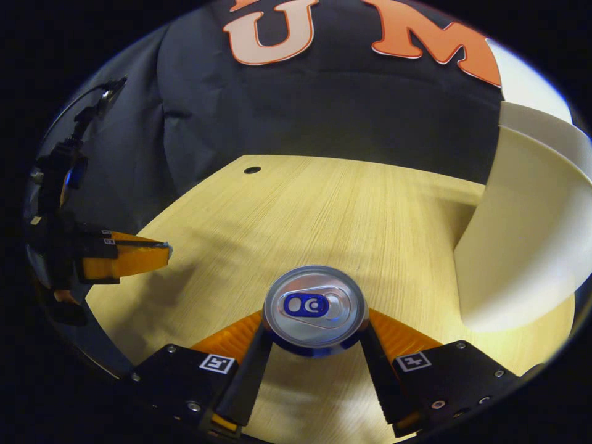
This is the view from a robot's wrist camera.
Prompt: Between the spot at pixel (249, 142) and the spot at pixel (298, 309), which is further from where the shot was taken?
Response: The spot at pixel (249, 142)

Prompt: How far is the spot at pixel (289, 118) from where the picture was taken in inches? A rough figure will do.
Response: 20 inches

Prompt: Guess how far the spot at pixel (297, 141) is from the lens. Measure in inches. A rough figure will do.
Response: 23 inches

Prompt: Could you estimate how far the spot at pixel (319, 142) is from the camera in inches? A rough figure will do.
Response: 22 inches

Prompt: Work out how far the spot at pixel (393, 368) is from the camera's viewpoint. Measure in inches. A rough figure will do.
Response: 2 inches

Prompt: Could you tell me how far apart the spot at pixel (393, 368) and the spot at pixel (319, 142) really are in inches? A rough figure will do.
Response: 24 inches

